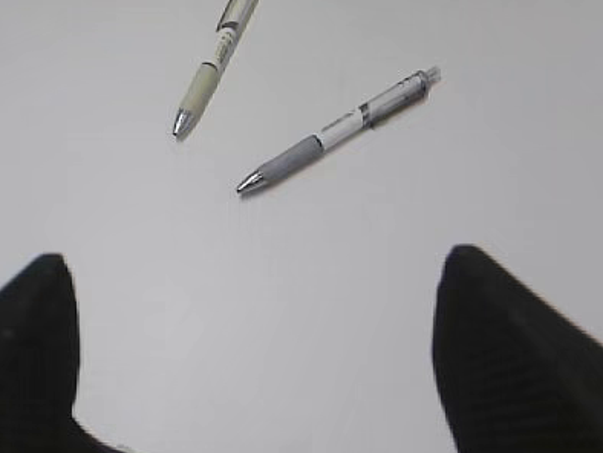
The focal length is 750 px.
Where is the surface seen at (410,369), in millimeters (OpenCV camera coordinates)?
(49, 63, 348)

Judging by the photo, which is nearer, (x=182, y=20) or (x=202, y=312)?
(x=202, y=312)

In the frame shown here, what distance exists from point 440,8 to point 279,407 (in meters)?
0.276

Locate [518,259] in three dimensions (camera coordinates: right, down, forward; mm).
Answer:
(106, 15, 378)

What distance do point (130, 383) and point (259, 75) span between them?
19.6cm

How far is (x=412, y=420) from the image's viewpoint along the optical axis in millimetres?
337

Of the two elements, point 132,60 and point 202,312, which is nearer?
point 202,312

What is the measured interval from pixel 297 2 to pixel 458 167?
0.526 ft

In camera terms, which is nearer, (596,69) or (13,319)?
(13,319)

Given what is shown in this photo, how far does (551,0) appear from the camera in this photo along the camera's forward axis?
47.8 cm

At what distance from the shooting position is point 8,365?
0.092 metres

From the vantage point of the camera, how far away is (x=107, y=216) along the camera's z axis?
1.284 feet

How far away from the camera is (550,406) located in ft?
0.277

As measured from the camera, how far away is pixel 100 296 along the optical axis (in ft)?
1.204

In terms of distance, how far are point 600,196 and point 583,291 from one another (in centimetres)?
5.8

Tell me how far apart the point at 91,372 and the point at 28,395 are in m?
0.259

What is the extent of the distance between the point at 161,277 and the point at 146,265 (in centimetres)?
1.1

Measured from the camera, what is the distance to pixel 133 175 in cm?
40.5

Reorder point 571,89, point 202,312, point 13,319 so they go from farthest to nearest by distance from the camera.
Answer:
point 571,89 → point 202,312 → point 13,319

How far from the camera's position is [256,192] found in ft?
1.311

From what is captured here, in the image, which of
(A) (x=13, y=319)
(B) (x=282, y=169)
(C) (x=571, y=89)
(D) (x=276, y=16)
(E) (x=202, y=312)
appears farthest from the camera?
(D) (x=276, y=16)

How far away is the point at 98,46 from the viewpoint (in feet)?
1.502

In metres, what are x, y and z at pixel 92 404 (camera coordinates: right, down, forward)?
(-0.093, 0.078, 0.339)
